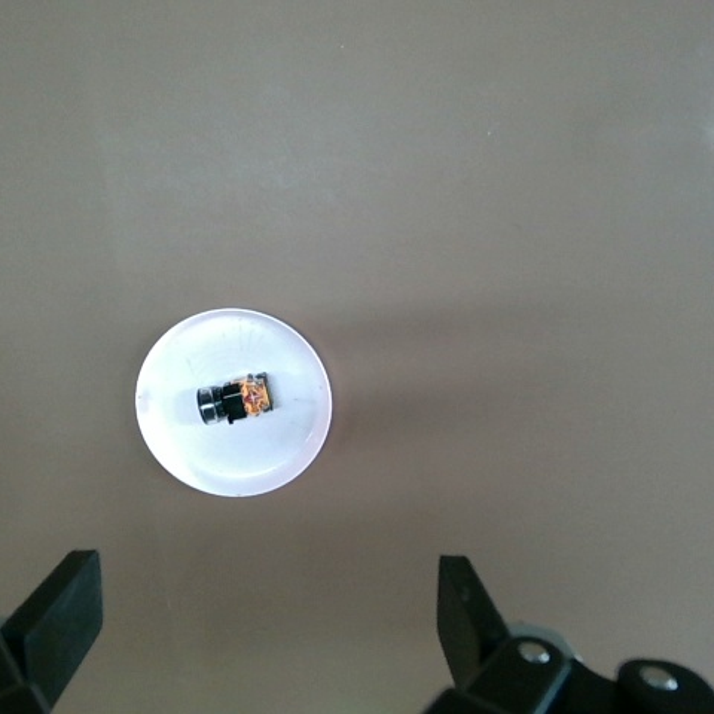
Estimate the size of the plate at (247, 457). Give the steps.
Actual size ≈ 18.5 cm
Edge pixels: (136, 402), (330, 402)
Size in the image = 330 − 136 = 194 px
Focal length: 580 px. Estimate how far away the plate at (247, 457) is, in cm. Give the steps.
Distance = focal length × actual size / size in the image = 580 × 18.5 / 194 = 55.3 cm
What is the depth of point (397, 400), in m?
0.56
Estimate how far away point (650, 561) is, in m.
0.60
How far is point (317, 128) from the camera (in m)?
0.51
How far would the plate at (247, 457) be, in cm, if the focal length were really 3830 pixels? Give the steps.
Distance = focal length × actual size / size in the image = 3830 × 18.5 / 194 = 365.2 cm
